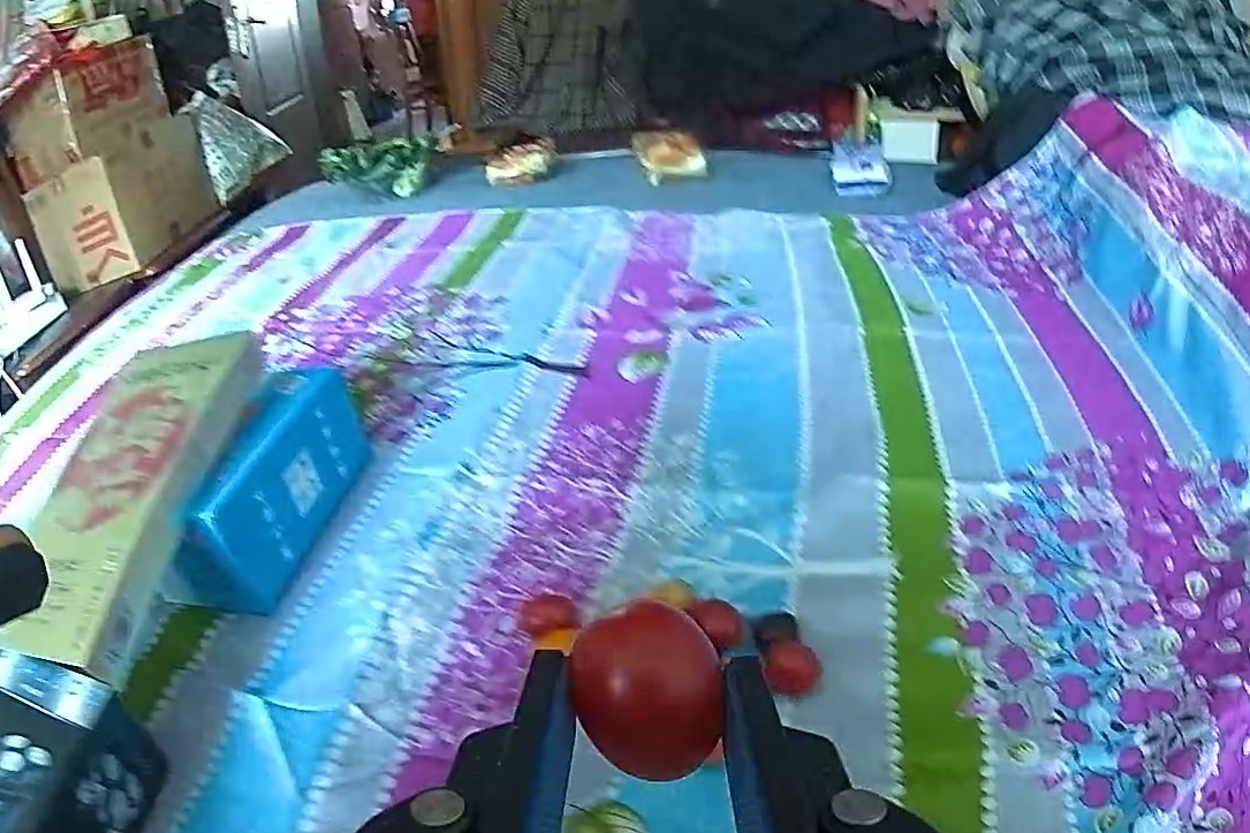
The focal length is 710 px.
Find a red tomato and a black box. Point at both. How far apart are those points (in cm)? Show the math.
Red tomato: at (645, 666), depth ≈ 10.9 cm
Black box: at (88, 786), depth ≈ 23.8 cm
Offset in the image plane ≈ 28.8 cm
Depth offset = 23.8 - 10.9 = 12.9 cm
Straight-line distance = sqrt(offset in the image plane^2 + depth offset^2) = sqrt(28.8^2 + 12.9^2) = 31.6 cm
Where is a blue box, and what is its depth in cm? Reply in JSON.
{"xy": [293, 459], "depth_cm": 42.7}
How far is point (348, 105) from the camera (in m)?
2.67
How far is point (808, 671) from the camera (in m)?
0.34
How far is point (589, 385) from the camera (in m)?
0.58
